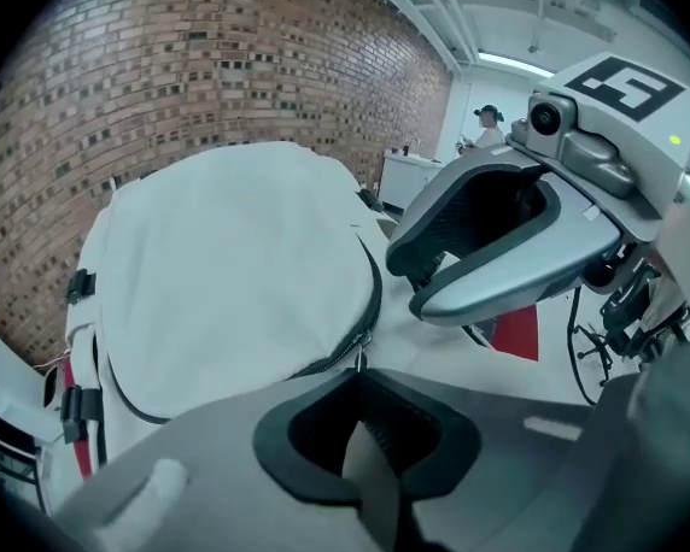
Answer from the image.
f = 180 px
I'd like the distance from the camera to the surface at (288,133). 103.8 cm
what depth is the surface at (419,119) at 193.0 cm
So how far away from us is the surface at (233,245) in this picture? 14.1 cm
